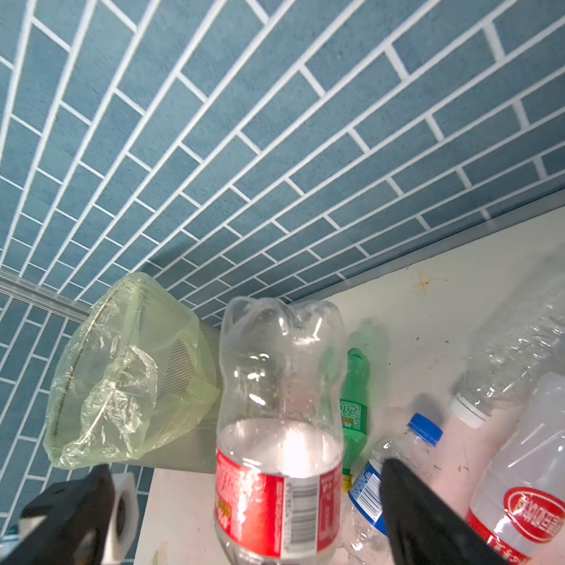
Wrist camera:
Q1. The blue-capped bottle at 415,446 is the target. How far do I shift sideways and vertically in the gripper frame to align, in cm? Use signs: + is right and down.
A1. 20.1, 22.0

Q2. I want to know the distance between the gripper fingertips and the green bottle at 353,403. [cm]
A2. 33.4

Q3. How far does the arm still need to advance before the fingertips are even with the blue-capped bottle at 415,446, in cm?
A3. 19.0

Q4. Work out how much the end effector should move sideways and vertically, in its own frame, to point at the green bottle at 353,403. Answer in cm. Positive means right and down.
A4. 13.8, 19.8

